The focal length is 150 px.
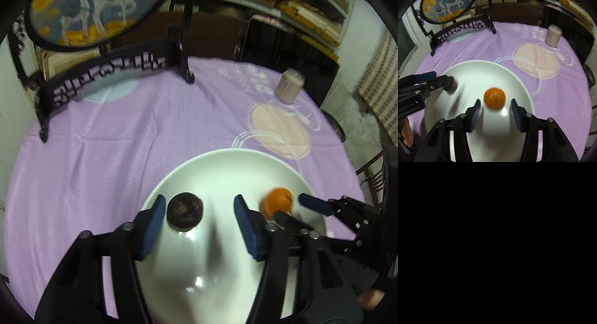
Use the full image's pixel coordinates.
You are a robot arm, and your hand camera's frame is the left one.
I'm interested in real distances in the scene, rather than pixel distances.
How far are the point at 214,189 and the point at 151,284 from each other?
139mm

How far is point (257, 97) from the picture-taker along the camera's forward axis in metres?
0.344

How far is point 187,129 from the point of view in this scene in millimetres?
251

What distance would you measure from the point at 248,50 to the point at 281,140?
2901 mm

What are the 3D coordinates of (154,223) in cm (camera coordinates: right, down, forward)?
(-2.9, 4.4, 9.3)

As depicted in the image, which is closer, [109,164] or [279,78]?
[109,164]

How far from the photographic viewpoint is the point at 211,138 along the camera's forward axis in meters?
0.248

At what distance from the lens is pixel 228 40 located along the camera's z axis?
76.9cm

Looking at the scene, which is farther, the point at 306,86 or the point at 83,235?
the point at 306,86

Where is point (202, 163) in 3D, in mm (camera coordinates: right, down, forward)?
(5, 6, 185)

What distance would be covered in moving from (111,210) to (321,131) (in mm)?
490

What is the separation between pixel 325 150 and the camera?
10.93 inches

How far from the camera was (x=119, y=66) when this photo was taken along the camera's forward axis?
265mm

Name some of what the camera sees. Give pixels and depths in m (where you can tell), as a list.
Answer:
- cloth (279,131): 0.284 m
- round painted screen (82,17)
- black ornate stand (104,72): 0.256 m
- white plate (223,164): 0.196 m
- pale jar (288,86): 0.319 m
- dark round fruit (184,212): 0.152 m

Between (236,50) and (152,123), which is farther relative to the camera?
(236,50)

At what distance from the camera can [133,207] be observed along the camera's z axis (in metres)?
0.168

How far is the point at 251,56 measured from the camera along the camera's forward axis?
2.161 meters

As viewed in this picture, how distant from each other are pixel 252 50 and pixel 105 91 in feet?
9.489
